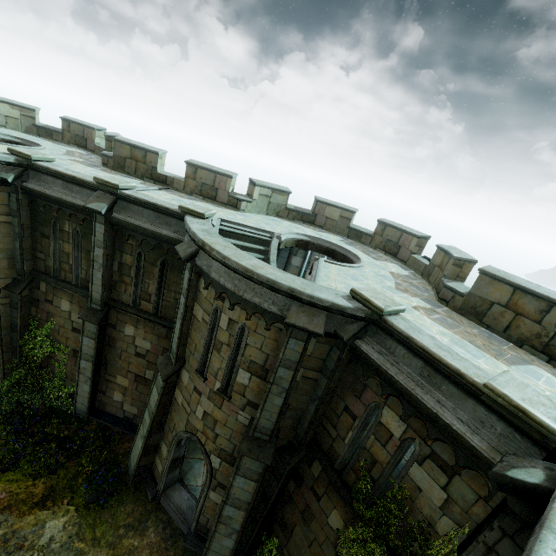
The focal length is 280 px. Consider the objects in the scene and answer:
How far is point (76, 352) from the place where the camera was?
12.4m

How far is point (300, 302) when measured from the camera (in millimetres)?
6410

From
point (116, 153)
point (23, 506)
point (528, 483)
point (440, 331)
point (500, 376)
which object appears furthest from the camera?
point (116, 153)

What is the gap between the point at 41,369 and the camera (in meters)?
13.0

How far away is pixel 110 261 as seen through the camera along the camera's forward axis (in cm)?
1071

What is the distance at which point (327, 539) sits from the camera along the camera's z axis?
24.5 ft

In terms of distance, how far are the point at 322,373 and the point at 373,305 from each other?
96.3 inches

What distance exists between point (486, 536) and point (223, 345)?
6.28m

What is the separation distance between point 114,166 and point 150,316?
7772 mm

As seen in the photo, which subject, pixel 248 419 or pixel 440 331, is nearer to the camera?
pixel 440 331

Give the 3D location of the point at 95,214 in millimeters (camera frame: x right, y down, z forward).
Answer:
(-6460, -2256, 9820)

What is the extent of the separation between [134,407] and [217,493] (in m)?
5.77

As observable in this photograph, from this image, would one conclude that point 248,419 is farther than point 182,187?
No

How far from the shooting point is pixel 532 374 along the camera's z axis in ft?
19.4

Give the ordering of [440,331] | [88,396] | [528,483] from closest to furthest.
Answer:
[528,483], [440,331], [88,396]

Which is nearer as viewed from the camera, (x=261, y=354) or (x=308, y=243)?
(x=261, y=354)

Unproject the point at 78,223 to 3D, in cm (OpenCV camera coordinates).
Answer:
(-762, -208, 1062)

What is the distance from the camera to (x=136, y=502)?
10.6 meters

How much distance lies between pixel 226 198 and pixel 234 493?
11102 mm

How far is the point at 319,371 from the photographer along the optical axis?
730cm

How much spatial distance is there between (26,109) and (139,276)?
535 inches

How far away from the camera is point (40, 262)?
456 inches

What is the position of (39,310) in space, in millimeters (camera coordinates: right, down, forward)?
(-10475, 1431, 12211)
